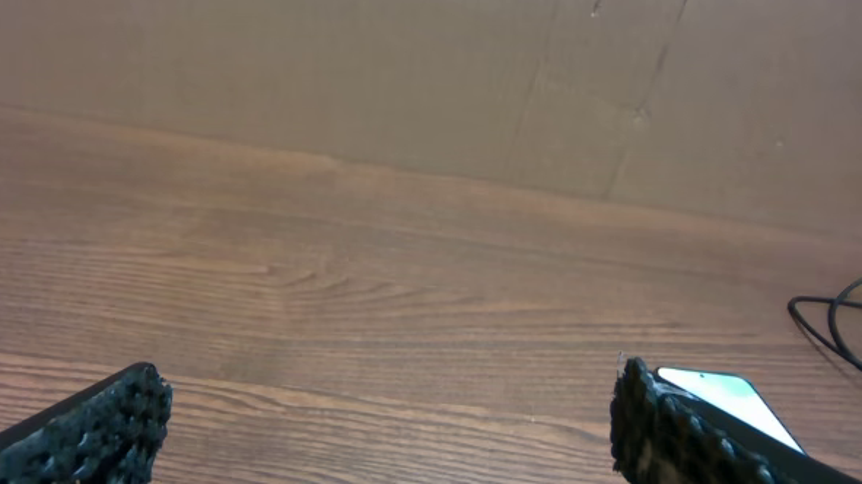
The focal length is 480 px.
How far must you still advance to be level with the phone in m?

0.187 m

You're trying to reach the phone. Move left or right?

right

